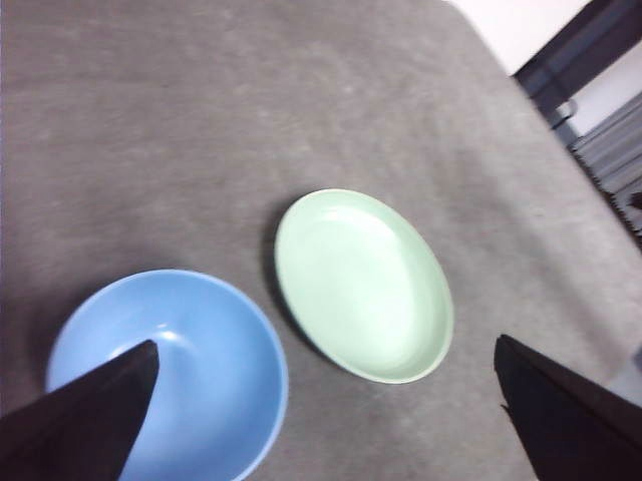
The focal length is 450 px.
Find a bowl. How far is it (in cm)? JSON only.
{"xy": [192, 372], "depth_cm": 32.4}
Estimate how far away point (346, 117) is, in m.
0.59
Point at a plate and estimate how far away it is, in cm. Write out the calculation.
Location: (363, 286)
Edges: (295, 203), (433, 371)
Apparent size = √((433 − 295)² + (371 − 203)²) = 217 px
Real size ≈ 20.0 cm
Distance = focal length × real size ÷ apparent size = 450 × 20.0 ÷ 217 = 41.5 cm
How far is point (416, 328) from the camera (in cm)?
46.2
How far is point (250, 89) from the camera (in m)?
0.52
